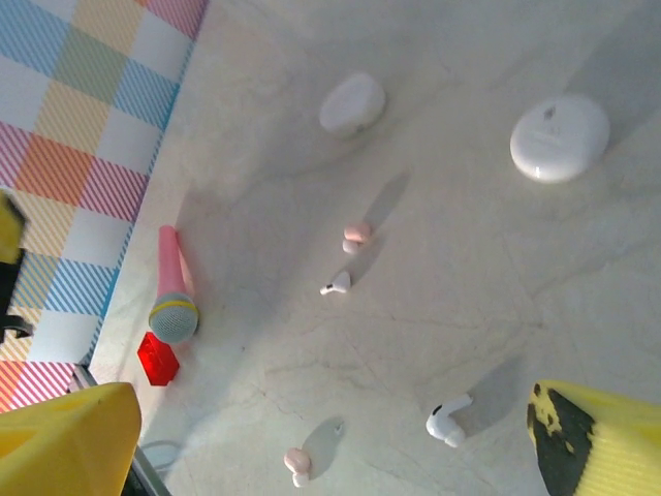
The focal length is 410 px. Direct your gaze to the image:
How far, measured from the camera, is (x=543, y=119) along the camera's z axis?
22.7cm

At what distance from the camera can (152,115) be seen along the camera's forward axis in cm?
71.1

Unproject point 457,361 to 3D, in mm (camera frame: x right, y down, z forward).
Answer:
(81, 69, 250)

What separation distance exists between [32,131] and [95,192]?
121mm

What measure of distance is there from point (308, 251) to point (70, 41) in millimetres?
549

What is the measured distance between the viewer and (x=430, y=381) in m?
0.259

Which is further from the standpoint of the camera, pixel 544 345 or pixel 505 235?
pixel 505 235

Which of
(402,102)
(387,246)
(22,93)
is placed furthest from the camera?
(22,93)

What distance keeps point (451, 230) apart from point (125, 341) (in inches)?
19.99

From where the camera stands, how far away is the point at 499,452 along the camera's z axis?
0.727 feet

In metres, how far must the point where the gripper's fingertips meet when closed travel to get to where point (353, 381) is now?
0.216

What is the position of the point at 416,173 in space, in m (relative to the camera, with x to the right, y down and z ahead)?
(0.068, -0.057, 0.305)

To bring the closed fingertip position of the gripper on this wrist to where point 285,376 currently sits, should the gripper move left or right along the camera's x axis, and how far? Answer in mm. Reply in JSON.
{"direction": "left", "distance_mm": 36}

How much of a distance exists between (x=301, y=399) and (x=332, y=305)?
8.1 cm

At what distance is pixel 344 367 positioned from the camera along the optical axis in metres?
0.308

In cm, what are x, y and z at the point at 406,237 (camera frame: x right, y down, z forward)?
(5.9, -0.9, 29.8)

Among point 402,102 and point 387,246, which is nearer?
point 387,246

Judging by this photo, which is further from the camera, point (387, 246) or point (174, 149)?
point (174, 149)

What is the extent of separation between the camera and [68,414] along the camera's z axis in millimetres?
74

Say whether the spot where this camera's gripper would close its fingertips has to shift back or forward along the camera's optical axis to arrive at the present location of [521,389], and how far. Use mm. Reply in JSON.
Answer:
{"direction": "forward", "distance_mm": 130}

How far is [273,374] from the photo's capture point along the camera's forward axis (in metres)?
0.359

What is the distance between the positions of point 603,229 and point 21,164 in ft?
2.367

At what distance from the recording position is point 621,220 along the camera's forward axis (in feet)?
0.685

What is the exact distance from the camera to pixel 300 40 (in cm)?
46.0

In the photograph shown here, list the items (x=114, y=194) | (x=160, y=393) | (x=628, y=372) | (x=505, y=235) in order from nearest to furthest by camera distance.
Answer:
(x=628, y=372)
(x=505, y=235)
(x=160, y=393)
(x=114, y=194)

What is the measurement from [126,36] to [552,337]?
748mm

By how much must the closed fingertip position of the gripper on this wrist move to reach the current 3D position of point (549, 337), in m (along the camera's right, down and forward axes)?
(0.120, 0.013, 0.126)
